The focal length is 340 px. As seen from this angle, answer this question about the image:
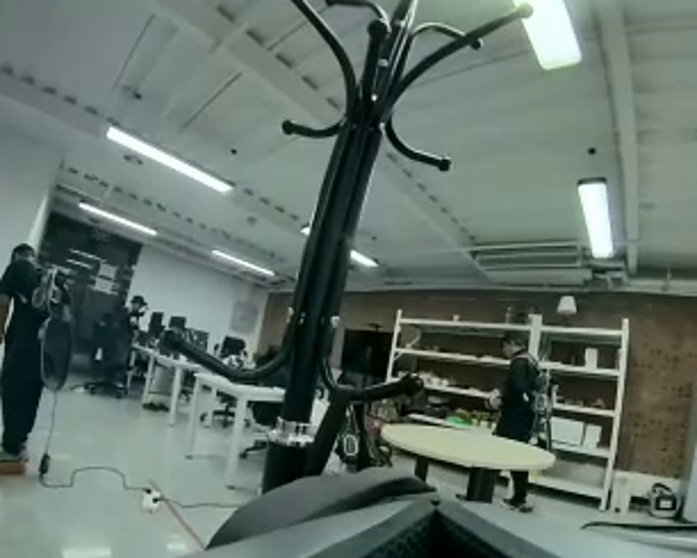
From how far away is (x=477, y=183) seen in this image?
299.0cm

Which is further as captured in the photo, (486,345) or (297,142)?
(486,345)

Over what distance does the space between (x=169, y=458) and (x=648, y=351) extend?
4906 mm

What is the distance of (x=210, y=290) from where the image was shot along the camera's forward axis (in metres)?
5.320

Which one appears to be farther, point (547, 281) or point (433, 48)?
point (547, 281)

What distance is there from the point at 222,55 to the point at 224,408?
4.175 metres

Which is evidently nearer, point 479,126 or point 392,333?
point 479,126

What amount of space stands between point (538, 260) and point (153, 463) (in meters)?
4.279

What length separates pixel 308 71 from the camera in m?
2.278

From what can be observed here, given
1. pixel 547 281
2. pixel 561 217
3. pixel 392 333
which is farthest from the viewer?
pixel 392 333

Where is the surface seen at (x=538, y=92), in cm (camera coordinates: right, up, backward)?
(110.9, 121.1, -184.2)

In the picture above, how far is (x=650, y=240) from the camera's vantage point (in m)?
2.726

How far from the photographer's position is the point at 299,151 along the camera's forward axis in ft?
10.625

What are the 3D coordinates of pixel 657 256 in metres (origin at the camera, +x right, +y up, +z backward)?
(3.332, 0.391, -2.877)

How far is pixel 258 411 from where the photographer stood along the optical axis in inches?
138.79

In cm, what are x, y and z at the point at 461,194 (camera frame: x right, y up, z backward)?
(107.1, 85.1, -324.4)

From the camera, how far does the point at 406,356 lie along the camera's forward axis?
454.0 centimetres

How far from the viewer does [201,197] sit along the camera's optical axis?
15.029 feet

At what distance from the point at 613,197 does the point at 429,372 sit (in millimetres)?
2975

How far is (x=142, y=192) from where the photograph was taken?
472.7 centimetres

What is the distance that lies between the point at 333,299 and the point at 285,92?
235.8 cm

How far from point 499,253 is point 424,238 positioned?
95.6cm

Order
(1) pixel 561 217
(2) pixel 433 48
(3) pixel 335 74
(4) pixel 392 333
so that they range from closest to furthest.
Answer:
1. (2) pixel 433 48
2. (3) pixel 335 74
3. (1) pixel 561 217
4. (4) pixel 392 333
